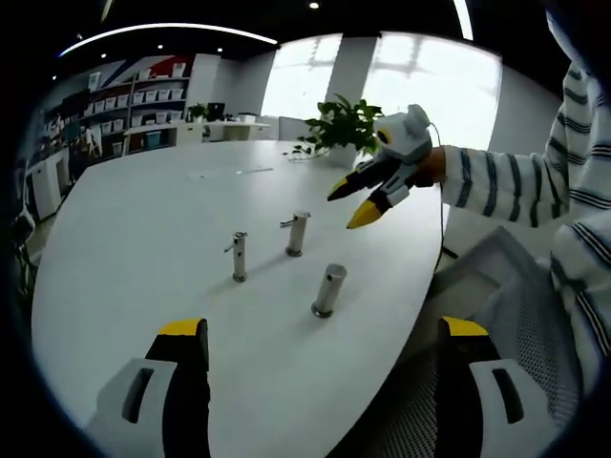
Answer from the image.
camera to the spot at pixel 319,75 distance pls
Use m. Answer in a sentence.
The spot at pixel 319,75 lies at roughly 2.635 m from the camera.
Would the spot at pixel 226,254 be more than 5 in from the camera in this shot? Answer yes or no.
yes
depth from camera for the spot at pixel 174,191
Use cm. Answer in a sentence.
Measured from the camera, the spot at pixel 174,191 is 38.2 cm away.
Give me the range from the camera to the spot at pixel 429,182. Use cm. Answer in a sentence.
Along the camera's viewing axis, the spot at pixel 429,182 is 28.1 cm out.
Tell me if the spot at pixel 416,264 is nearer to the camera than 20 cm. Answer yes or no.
no
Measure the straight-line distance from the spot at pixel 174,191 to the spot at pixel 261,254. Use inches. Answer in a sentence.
The distance of the spot at pixel 174,191 from the spot at pixel 261,254 is about 12.1 in.
